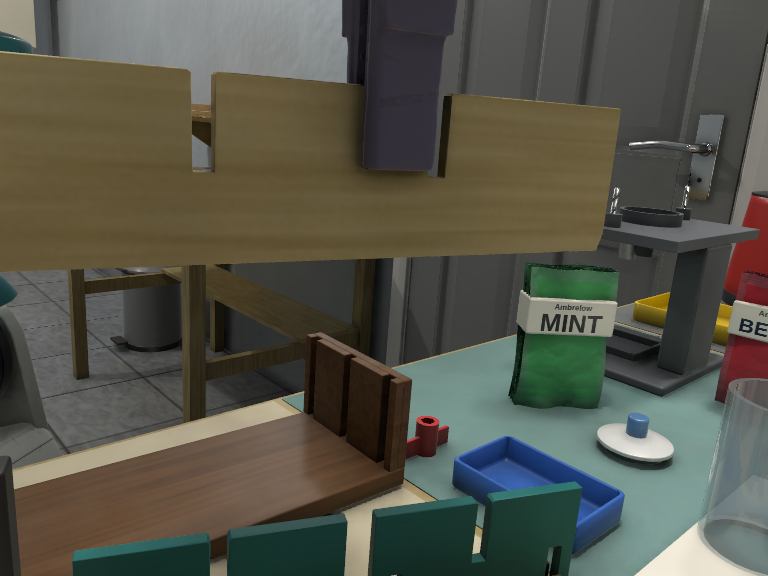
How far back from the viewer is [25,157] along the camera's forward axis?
0.177 meters

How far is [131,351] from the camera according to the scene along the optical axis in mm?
2744

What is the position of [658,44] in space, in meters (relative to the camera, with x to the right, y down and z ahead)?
(0.512, -0.454, 1.189)

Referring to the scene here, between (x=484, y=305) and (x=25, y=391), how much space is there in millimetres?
1087

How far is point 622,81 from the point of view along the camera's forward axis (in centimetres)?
124.9

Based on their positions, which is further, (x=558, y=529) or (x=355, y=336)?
(x=355, y=336)

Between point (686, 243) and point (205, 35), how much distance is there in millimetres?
2557

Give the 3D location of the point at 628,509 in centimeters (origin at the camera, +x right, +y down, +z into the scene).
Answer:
(15.3, 13.9, 39.9)

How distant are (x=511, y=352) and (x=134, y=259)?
52.4 cm

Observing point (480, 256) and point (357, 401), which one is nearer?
point (357, 401)

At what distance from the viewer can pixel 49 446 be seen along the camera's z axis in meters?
0.712

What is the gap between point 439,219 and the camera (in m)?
0.240

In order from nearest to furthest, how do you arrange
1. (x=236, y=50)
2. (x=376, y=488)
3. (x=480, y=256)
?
(x=376, y=488)
(x=480, y=256)
(x=236, y=50)

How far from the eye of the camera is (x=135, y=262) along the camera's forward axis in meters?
0.197

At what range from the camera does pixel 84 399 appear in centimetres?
227.0

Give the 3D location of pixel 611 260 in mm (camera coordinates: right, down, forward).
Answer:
(469, -57, 1314)

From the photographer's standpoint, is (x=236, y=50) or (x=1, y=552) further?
(x=236, y=50)

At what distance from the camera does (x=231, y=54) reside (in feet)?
8.283

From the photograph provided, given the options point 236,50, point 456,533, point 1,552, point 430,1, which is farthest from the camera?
point 236,50

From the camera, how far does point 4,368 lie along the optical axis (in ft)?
2.239

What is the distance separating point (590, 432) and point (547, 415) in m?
0.038

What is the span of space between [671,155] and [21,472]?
116.3cm
